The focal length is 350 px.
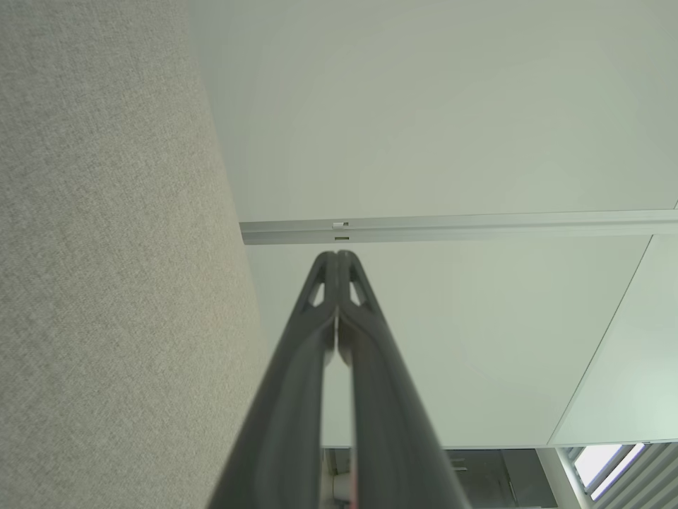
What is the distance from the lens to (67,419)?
165 millimetres

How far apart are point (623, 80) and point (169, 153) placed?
2.334 feet

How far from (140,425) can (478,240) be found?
0.71 metres

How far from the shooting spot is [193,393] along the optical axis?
28.9 cm

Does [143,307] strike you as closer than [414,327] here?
Yes

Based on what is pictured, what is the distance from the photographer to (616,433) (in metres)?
1.13

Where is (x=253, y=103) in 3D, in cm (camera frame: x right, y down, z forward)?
(-16.1, -28.9, 63.9)

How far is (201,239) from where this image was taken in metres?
0.32

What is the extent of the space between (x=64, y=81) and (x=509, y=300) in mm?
907

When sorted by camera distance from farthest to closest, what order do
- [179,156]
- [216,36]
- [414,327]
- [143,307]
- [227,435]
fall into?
[414,327] > [216,36] > [227,435] > [179,156] > [143,307]

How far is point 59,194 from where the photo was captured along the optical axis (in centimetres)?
16.1

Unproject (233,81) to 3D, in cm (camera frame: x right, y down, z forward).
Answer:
(-19.4, -32.1, 61.5)

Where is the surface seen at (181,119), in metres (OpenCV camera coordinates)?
(-0.137, -0.118, 0.288)

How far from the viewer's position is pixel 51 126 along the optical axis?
6.11 inches

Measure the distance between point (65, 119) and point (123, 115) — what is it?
0.159 ft

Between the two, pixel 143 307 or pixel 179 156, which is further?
pixel 179 156

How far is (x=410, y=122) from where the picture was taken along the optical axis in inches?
24.98

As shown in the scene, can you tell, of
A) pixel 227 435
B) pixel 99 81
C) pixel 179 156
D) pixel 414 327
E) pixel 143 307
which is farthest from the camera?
pixel 414 327

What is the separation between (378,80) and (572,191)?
438 millimetres

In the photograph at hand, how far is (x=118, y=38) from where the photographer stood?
20.3 cm

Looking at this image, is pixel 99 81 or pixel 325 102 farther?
pixel 325 102

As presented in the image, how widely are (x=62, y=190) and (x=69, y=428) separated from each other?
0.396 ft

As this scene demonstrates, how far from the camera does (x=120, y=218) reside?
0.20 meters
